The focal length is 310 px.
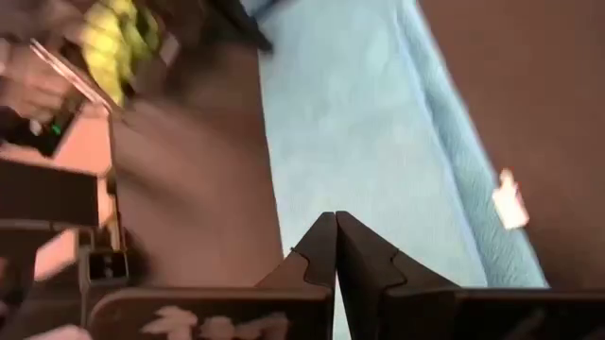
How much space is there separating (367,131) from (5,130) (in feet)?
2.482

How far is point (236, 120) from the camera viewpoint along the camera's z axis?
31.8cm

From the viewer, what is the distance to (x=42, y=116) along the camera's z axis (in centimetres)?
66.1

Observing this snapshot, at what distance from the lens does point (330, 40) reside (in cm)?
26.4

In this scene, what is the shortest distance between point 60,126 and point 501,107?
2.666 ft

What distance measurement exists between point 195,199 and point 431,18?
276 mm

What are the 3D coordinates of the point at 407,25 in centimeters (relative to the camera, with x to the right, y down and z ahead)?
(7.6, -10.6, 22.2)

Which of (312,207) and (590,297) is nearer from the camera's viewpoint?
(590,297)

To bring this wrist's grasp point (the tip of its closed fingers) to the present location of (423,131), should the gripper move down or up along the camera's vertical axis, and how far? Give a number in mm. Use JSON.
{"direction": "up", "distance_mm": 45}

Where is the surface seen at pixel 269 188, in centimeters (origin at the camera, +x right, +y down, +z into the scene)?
(-3.0, 1.4, 27.1)

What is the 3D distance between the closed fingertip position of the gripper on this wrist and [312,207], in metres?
0.130

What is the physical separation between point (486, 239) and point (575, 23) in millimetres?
125

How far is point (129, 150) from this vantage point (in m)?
0.456

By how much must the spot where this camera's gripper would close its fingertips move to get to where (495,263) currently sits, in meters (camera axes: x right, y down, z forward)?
(0.091, 0.030, 0.052)

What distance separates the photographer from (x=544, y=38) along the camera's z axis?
6.65 inches

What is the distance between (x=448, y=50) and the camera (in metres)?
0.200

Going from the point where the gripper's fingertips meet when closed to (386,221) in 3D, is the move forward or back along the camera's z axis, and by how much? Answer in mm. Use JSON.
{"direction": "forward", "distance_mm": 91}

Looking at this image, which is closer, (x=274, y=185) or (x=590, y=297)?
(x=590, y=297)

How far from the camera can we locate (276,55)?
0.992 ft

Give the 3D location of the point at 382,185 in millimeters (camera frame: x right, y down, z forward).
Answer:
(53, 9, 207)

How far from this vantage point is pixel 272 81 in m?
0.297

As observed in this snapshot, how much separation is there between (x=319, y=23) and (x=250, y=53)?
0.087 meters

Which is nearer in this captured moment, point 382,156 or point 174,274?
point 382,156

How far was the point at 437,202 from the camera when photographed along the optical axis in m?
0.184

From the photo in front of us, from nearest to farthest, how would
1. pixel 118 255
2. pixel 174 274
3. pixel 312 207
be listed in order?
pixel 312 207
pixel 174 274
pixel 118 255

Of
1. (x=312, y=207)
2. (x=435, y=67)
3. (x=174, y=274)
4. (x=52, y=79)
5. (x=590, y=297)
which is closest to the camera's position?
(x=590, y=297)
